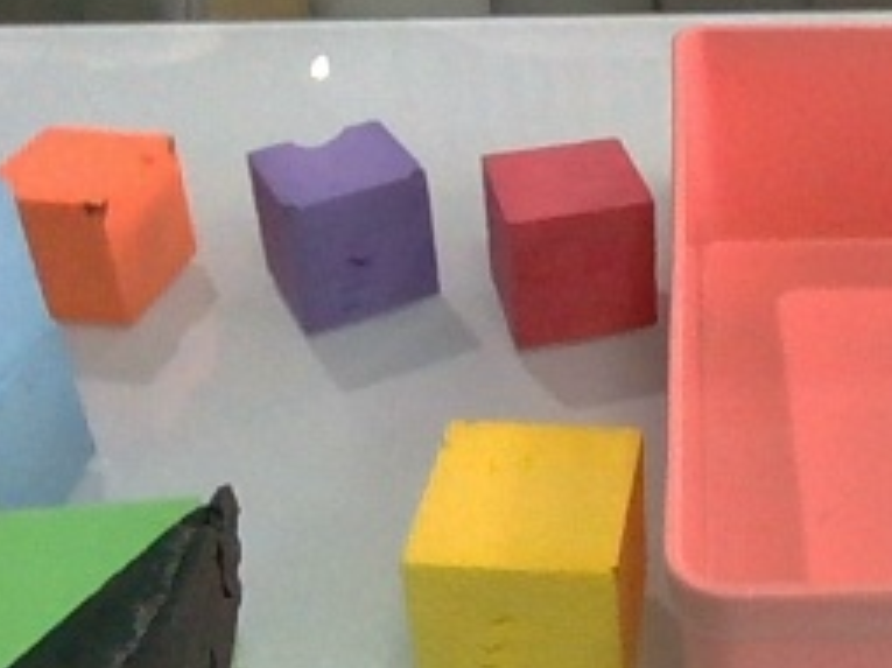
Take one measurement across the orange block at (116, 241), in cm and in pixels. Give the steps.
True size ≈ 8.4 cm
Endpoints: (77, 131), (142, 312)
Size in pixels = √((142 − 77)² + (312 − 131)²) = 192 px
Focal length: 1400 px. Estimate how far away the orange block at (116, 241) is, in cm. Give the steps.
Depth = focal length × true size ÷ size in pixels = 1400 × 8.4 ÷ 192 = 61.2 cm
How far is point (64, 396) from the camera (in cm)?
48.8
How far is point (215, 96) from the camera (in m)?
0.793
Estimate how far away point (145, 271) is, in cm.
59.6
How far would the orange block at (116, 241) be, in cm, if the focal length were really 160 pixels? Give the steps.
Depth = focal length × true size ÷ size in pixels = 160 × 8.4 ÷ 192 = 7.0 cm
